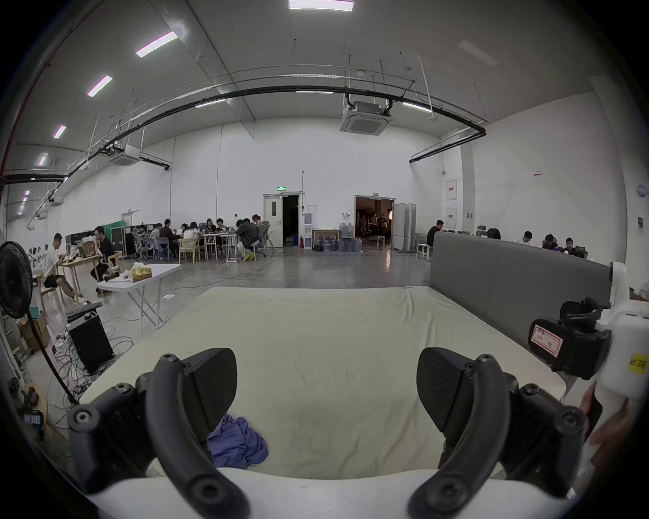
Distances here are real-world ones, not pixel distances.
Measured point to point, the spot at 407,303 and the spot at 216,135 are 28 ft apart.
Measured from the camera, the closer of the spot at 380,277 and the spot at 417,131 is the spot at 380,277.
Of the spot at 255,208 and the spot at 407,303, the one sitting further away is the spot at 255,208.
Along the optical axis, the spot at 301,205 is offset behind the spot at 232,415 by 21 ft.
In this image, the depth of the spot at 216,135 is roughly 19 ft.
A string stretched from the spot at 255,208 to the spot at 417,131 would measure 24 ft.
